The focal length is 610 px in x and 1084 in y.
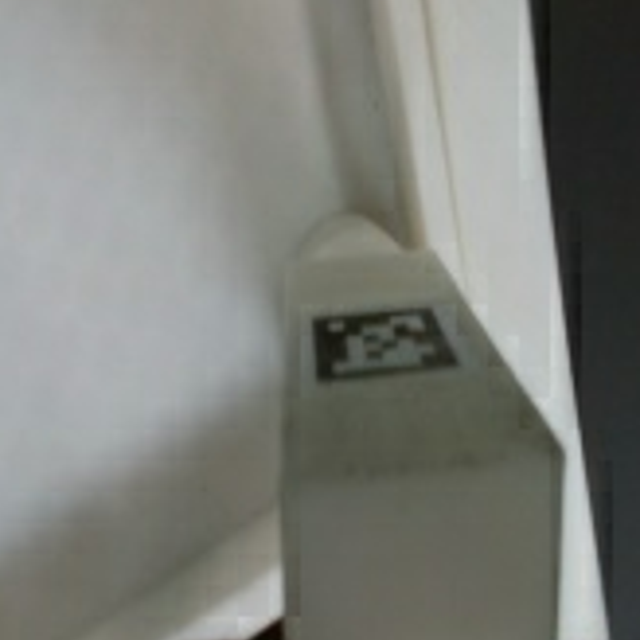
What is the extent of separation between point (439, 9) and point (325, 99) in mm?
36

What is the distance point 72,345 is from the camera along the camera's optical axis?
158 mm

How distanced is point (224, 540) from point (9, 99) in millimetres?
78

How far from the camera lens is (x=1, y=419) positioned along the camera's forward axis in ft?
0.522

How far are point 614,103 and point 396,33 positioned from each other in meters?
0.070

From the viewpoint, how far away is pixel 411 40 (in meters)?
0.128

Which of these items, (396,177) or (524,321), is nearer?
(524,321)

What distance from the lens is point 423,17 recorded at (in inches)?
5.01

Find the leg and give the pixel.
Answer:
(423,517)

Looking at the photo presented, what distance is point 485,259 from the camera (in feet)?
0.435

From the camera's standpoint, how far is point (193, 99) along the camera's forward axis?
0.504 ft

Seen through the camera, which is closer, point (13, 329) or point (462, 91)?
point (462, 91)

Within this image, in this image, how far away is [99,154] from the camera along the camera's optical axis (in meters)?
0.154

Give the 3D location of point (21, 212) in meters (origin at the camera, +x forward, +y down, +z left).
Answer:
(0.155, -0.014, 0.071)

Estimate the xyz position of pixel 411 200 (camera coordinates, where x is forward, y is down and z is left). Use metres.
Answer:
(0.139, -0.015, -0.021)

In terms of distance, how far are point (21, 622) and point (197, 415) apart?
0.054 meters

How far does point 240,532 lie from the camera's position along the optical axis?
6.45 inches
